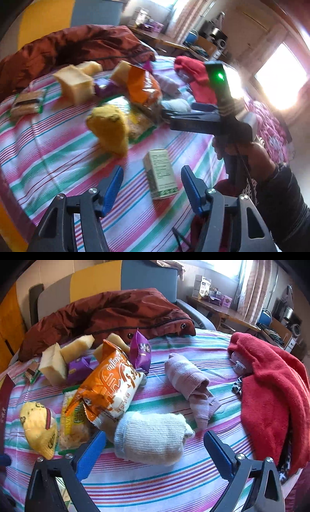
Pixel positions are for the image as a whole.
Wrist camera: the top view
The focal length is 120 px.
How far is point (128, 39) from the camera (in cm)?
29.4
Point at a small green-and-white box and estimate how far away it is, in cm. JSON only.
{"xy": [160, 173], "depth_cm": 16.0}
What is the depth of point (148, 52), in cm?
35.2
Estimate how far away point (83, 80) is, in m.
0.169
